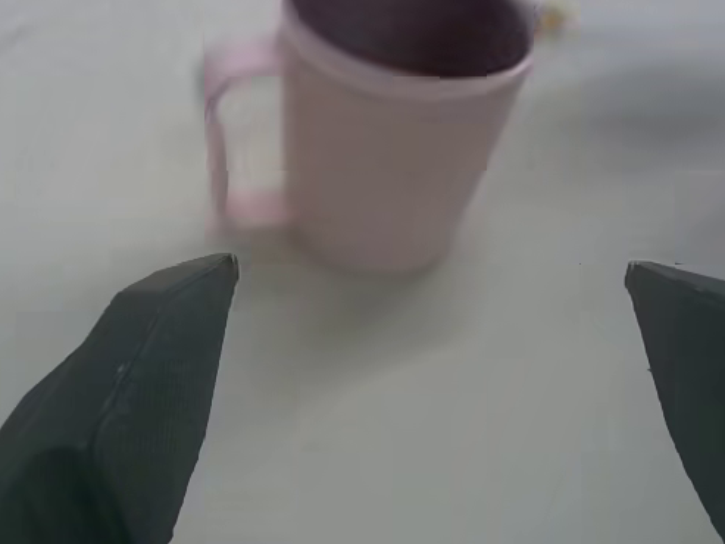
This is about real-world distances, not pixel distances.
The distance from the point at x=372, y=344 to the point at x=552, y=33 is 247 mm.
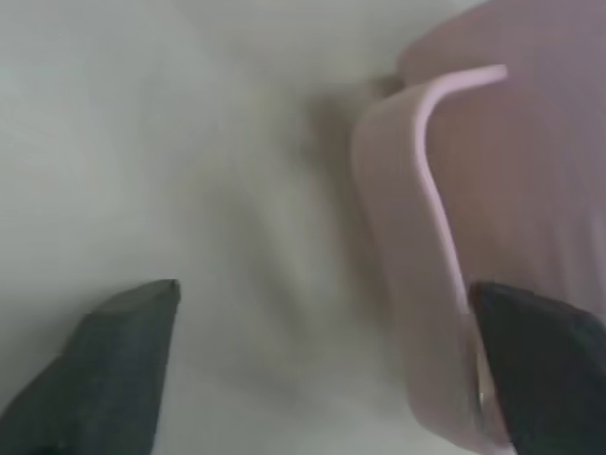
The distance from the point at x=127, y=344 to the point at x=562, y=311 is 68 mm.
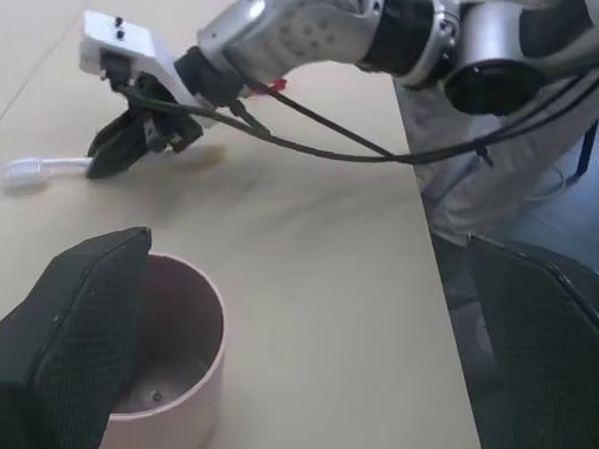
The distance from the point at x=176, y=84 to the point at x=258, y=88 is 66 mm.
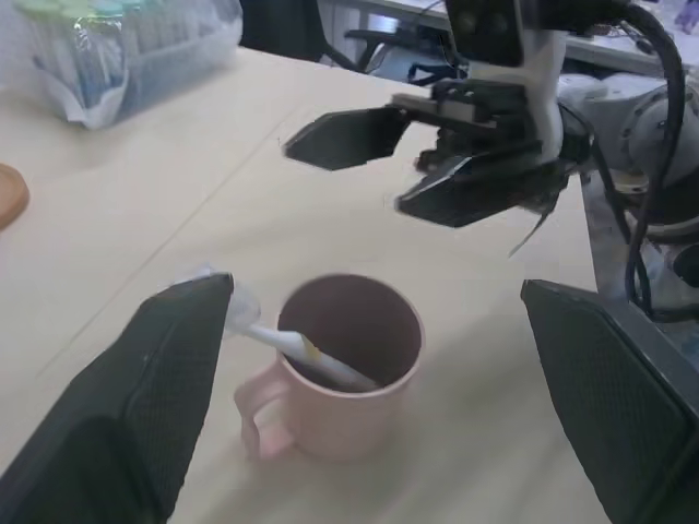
The distance from the point at x=286, y=342 to the point at x=133, y=47 is 487 mm.
